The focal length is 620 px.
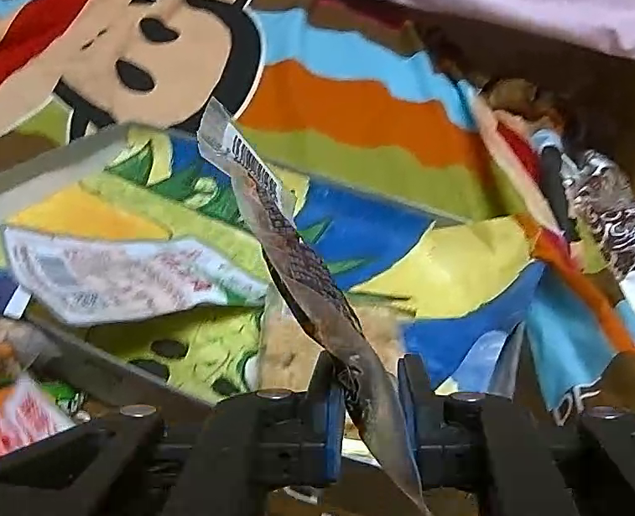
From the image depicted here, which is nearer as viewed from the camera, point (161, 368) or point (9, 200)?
point (161, 368)

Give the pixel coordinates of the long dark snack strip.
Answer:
[298,262]

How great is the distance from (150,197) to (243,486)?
16.56 inches

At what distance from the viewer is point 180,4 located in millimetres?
627

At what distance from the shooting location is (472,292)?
0.403 metres

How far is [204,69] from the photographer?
0.585m

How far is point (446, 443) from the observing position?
94 mm

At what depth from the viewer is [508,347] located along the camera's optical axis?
12.74 inches

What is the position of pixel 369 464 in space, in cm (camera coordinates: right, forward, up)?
(1.9, 23.1, -7.9)

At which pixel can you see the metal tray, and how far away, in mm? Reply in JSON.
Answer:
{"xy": [29, 190], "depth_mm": 426}

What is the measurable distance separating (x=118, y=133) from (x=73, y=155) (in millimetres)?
54

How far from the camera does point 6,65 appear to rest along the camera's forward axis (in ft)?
1.717

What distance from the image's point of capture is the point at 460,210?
0.485m

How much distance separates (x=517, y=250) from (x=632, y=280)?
0.102 metres

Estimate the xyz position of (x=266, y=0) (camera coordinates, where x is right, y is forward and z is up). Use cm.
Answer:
(-6.0, 65.2, 28.3)

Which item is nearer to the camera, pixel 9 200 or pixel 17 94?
pixel 9 200

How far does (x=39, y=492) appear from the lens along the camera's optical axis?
6.7 cm

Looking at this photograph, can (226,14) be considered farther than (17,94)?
Yes

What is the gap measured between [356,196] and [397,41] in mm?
273
